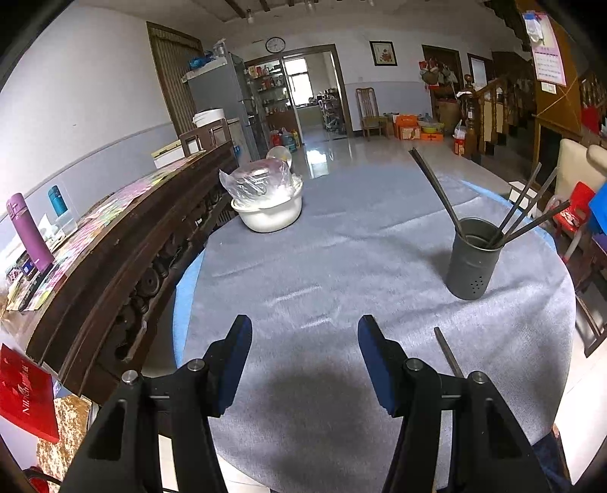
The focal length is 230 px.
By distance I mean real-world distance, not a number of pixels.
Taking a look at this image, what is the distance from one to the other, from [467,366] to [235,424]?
293 millimetres

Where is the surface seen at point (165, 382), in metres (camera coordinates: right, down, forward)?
(-0.050, 0.044, 0.066)

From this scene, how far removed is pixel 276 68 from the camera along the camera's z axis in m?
3.32

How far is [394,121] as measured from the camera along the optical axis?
3.49m

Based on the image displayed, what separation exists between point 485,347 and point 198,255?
2.060 ft

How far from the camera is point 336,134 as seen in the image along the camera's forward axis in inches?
171.93

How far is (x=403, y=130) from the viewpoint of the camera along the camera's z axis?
11.185 feet

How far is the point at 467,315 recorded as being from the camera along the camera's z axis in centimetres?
26.8

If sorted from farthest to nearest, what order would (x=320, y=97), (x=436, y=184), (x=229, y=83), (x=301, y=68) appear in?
(x=320, y=97), (x=301, y=68), (x=229, y=83), (x=436, y=184)

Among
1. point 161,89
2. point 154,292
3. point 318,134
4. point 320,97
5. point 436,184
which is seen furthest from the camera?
point 318,134

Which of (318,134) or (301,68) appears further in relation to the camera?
(318,134)

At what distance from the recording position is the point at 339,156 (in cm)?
321.8

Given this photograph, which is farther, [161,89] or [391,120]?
[391,120]

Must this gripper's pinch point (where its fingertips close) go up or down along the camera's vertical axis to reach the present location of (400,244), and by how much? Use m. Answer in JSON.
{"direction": "up", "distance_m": 0.067}

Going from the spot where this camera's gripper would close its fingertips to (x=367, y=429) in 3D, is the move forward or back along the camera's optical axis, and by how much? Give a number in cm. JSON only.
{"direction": "forward", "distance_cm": 6.6}

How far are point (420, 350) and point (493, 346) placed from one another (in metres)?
0.11

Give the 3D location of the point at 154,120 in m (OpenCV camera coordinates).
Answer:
(-1.414, -1.336, 1.593)

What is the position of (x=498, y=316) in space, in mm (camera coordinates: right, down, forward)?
(291, 82, 249)

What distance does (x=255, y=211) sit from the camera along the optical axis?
50.4 centimetres

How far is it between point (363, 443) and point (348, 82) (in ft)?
16.09

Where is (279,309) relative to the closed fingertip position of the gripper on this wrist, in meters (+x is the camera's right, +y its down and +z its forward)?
(-0.037, 0.043, 0.235)

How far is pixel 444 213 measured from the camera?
0.47m

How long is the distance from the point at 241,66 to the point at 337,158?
77.91 inches

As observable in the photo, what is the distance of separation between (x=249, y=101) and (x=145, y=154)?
5.744 ft

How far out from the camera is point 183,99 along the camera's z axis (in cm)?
201.9

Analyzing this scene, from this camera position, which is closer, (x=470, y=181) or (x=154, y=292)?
(x=154, y=292)

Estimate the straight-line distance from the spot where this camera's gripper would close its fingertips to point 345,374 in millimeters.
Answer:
173
